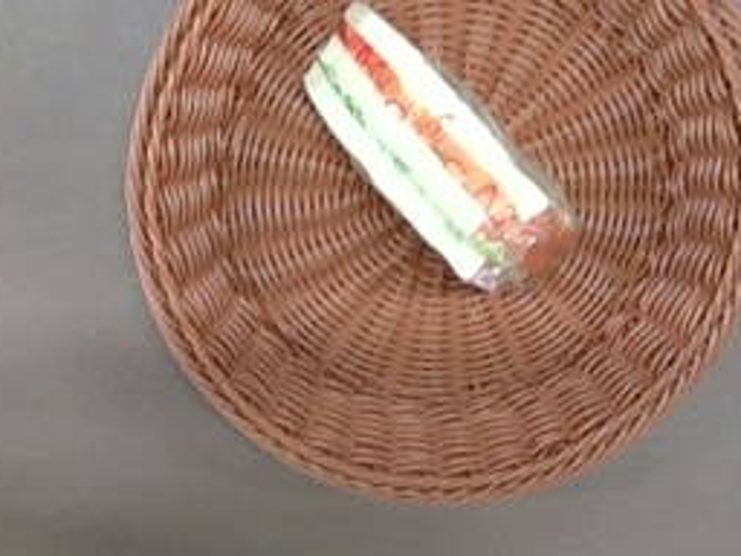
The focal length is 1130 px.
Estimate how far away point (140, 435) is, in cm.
60.9
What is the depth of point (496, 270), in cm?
44.8
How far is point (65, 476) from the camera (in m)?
0.618
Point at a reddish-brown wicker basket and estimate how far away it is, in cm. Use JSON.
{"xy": [397, 380], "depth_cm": 58.2}
